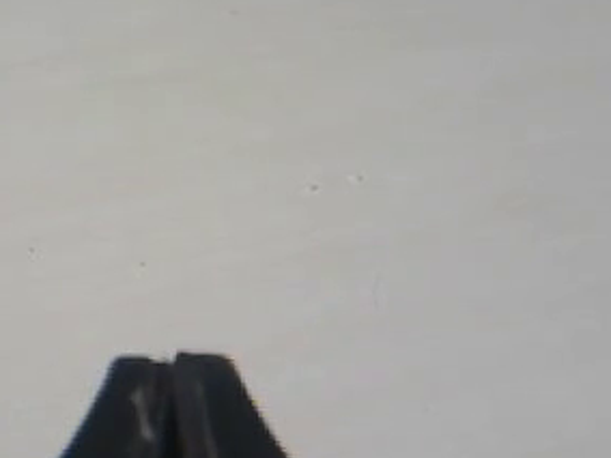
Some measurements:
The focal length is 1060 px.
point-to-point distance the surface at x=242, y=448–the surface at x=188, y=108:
0.396 m
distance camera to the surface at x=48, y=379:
0.354 m
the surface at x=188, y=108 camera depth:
0.481 m
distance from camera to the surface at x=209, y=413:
0.101 m
